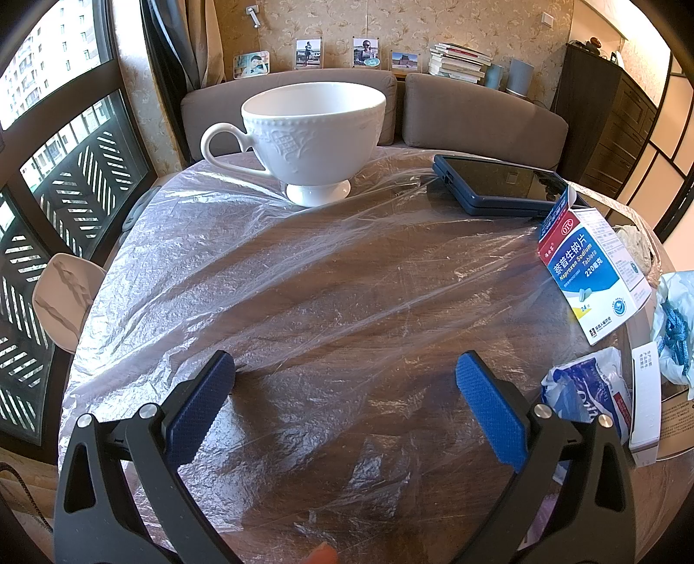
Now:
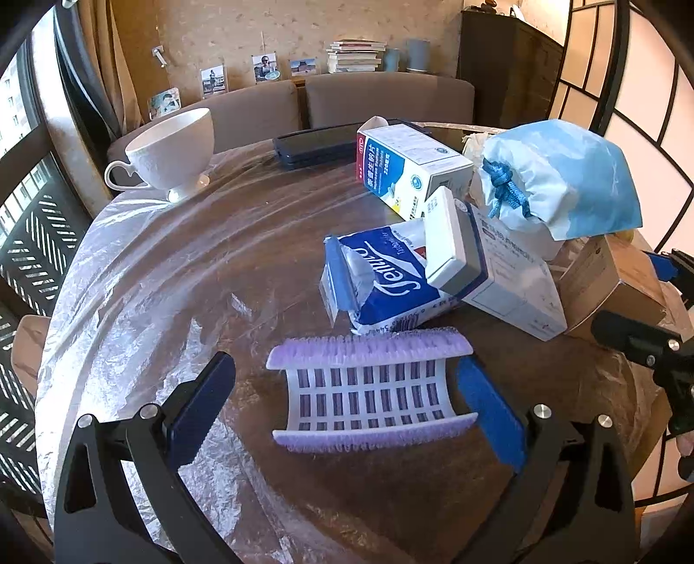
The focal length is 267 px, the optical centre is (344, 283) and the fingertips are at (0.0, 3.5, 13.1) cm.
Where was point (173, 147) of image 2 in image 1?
[333, 134]
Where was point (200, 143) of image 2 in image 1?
[367, 141]
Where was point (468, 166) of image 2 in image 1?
[649, 294]
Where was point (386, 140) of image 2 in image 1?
[598, 238]
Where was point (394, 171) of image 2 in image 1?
[599, 280]
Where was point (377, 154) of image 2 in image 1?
[586, 250]
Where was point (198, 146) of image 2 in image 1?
[364, 144]
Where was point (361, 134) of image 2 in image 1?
[573, 214]
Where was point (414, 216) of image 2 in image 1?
[597, 334]
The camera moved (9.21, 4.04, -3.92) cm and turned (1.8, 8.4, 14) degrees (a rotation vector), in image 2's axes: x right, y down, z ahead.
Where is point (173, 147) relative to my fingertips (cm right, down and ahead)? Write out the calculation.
Match in image 1: (333, 134)
Lens distortion: too large to triangulate
Depth ~ 15.4 cm
Right of the camera ~ -13.1 cm
Down from the camera ~ -10.5 cm
From the fingertips = (right, down, depth) - fingertips = (-13.1, -10.5, 15.4) - (0.0, 3.5, 13.1) = (-13.1, -14.0, 2.3) cm
Between the fingers? no
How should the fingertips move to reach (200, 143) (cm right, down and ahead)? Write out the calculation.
Match in image 1: (367, 141)
Lens distortion: too large to triangulate
Depth ~ 17.3 cm
Right of the camera ~ -11.8 cm
Down from the camera ~ -11.5 cm
From the fingertips = (right, down, depth) - fingertips = (-11.8, -11.5, 17.3) - (0.0, 3.5, 13.1) = (-11.8, -15.0, 4.2) cm
Between the fingers? no
